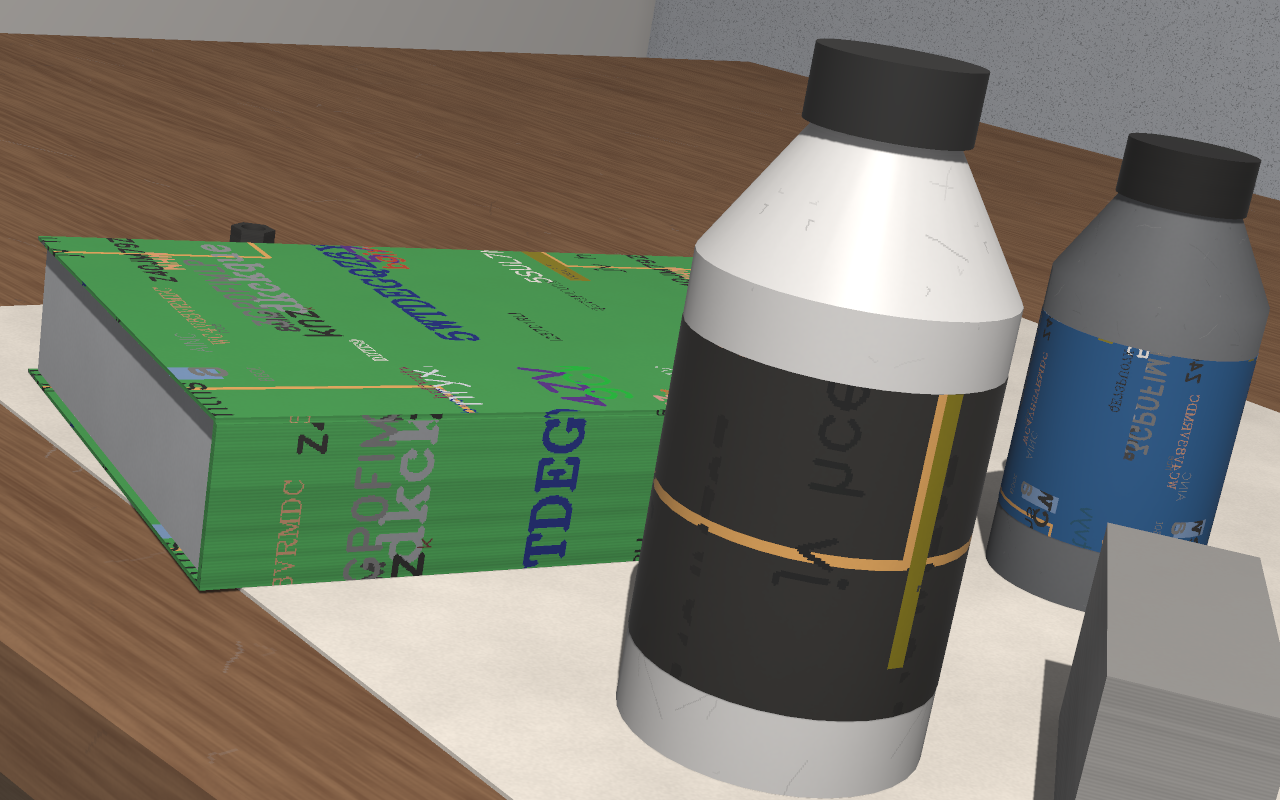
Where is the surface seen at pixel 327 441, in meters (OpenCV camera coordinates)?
(-0.062, 0.008, 0.376)

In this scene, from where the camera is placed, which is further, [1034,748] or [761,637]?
[1034,748]

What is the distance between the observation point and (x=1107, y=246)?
1.414ft

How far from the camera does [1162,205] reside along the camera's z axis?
1.397ft

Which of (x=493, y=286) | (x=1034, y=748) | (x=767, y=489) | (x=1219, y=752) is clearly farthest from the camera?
(x=493, y=286)

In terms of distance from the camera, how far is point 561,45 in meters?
3.999

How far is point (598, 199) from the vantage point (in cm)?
83.1

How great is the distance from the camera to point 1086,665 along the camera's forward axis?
1.122 feet

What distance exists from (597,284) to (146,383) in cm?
15.0

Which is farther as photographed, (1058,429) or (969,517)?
(1058,429)

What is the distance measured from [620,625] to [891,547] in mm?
87

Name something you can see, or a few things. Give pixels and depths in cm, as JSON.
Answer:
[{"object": "nut", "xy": [252, 233], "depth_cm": 63.9}]

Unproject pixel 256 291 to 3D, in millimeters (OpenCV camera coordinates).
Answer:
(-92, -26, 455)

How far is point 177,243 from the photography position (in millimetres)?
486

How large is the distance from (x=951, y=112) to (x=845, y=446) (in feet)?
0.189

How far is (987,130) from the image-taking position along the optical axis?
51.11 inches

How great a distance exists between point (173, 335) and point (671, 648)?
0.142m

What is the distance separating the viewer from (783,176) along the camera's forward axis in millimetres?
321
